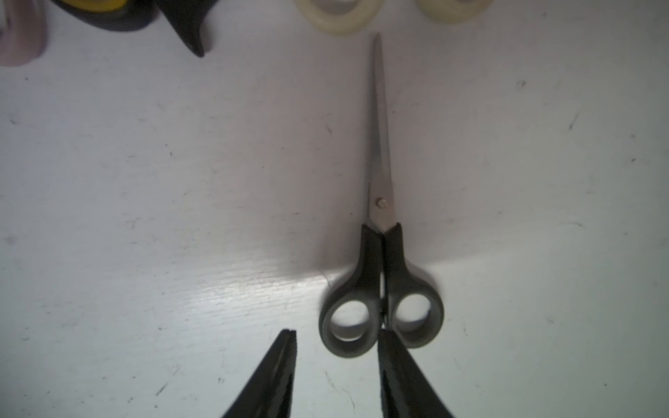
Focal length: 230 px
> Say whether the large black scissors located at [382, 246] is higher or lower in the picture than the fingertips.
The large black scissors located at [382, 246] is higher in the picture.
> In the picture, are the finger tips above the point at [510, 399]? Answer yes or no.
Yes.
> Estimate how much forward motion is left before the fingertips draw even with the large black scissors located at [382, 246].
1.0 in more.
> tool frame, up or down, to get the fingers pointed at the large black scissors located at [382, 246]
It's up.
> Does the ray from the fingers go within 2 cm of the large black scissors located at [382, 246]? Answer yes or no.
No
